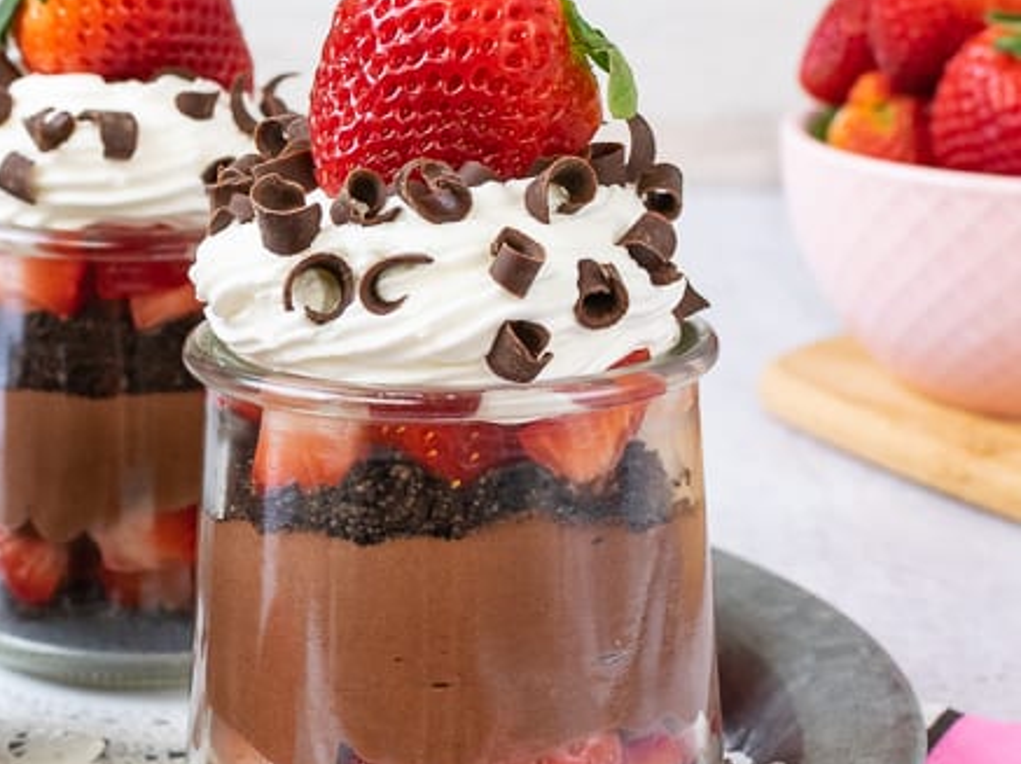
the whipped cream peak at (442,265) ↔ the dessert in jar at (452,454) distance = 2.8 centimeters
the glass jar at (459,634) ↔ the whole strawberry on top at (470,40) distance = 8.8 centimeters
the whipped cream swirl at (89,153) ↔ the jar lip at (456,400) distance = 13.8 centimeters
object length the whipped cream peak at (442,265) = 7.0 centimeters
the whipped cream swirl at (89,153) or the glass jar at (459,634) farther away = the whipped cream swirl
